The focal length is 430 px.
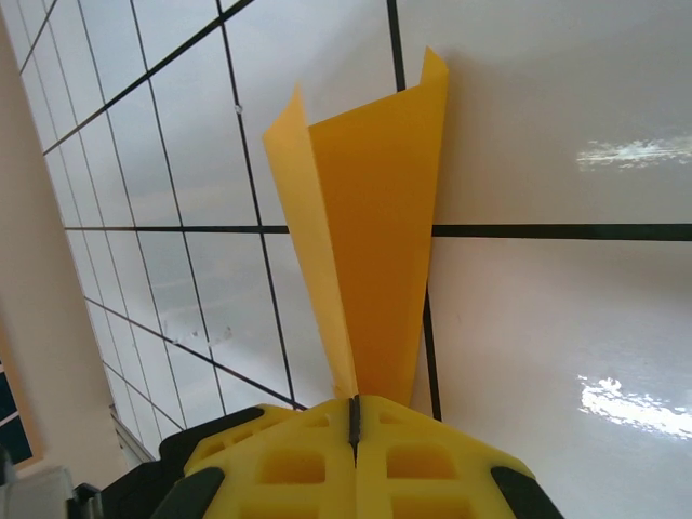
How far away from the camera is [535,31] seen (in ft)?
0.34

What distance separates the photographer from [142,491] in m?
0.14

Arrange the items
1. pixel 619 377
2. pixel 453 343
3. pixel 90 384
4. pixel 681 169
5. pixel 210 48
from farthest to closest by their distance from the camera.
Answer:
pixel 90 384 > pixel 210 48 > pixel 453 343 > pixel 619 377 > pixel 681 169

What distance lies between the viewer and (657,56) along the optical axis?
0.09 metres

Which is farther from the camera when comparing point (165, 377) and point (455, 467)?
point (165, 377)

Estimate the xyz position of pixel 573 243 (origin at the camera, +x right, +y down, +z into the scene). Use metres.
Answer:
(0.060, -0.005, 0.111)

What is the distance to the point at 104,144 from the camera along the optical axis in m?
0.37

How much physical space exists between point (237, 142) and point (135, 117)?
137mm

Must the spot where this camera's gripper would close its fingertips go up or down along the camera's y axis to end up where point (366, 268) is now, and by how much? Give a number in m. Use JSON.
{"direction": "up", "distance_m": 0.033}

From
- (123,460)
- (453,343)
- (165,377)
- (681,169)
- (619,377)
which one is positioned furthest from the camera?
(123,460)

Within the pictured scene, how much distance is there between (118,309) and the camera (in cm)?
48.2

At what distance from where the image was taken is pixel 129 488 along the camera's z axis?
14.2 cm

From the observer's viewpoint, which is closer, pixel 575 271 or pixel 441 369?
pixel 575 271

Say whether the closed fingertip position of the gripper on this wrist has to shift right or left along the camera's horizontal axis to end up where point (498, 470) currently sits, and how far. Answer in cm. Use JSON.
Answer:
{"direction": "right", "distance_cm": 2.0}

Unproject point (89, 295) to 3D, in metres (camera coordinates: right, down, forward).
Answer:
(-0.354, 0.044, 0.585)

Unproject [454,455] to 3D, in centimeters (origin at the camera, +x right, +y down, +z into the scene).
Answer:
(1.7, 3.0, 6.6)

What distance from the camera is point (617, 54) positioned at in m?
0.09

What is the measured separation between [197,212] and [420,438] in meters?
0.23

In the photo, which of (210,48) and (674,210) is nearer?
(674,210)

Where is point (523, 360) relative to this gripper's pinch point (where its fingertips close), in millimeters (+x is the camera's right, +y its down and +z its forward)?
(52, -5, 37)

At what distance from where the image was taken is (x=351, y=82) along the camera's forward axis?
0.15 m

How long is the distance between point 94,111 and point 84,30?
6.3cm

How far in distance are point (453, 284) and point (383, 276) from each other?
0.02 meters

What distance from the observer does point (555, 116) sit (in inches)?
4.19

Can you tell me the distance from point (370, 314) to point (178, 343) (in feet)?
0.85

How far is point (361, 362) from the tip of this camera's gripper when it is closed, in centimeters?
6.5

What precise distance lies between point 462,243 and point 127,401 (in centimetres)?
58.8
